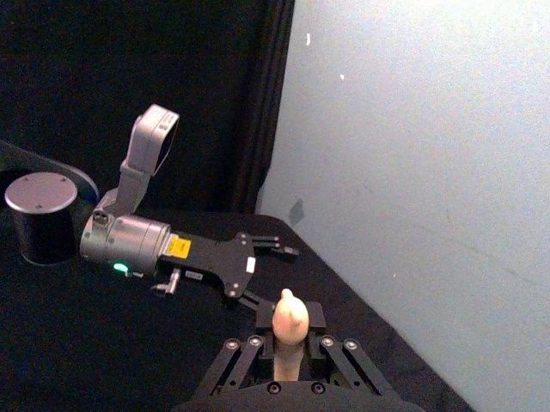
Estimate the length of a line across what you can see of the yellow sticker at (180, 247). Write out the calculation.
Physical size ≈ 2.2 cm
Edge pixels: (168, 244), (189, 250)
Size in the image = √((189 - 168)² + (250 - 244)²) = 22 px
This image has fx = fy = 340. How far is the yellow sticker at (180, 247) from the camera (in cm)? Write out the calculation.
Distance = focal length × physical size / size in the image = 340 × 2.2 / 22 = 34.0 cm
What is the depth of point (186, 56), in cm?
81.5
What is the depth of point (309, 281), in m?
0.61
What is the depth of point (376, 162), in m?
0.59
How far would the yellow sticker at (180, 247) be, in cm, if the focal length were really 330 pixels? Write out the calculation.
Distance = focal length × physical size / size in the image = 330 × 2.2 / 22 = 33.0 cm
